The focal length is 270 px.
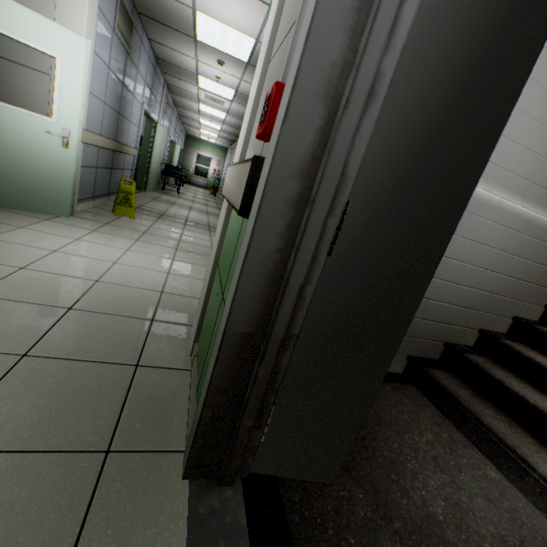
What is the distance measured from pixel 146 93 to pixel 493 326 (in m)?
7.99

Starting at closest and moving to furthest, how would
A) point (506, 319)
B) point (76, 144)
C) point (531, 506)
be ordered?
point (531, 506) → point (506, 319) → point (76, 144)

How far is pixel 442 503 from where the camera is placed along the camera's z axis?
4.03 ft

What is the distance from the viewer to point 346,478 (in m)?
1.21

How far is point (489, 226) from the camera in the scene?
1.99 m

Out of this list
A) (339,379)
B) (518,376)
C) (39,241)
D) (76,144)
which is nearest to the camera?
(339,379)

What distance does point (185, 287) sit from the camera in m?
2.63

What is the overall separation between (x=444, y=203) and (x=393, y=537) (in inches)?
48.2

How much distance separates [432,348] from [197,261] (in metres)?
2.73

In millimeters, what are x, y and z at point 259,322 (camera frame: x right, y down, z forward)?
(-44, 154, 859)

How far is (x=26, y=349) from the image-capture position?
1351 mm

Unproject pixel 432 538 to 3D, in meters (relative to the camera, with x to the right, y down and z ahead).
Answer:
(0.62, 1.04, 1.07)

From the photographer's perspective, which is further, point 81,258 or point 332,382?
point 81,258

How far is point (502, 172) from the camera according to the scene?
186 centimetres

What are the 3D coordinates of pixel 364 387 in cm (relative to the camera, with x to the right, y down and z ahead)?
(34, 42, 101)

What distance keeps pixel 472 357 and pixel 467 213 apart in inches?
43.4

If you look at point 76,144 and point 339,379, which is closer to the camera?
point 339,379

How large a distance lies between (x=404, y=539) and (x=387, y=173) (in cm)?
133

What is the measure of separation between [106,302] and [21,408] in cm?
98

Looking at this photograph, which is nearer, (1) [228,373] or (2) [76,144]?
(1) [228,373]

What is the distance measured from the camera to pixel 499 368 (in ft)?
6.75

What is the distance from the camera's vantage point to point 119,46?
4305 millimetres

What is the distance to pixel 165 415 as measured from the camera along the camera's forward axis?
4.05 feet
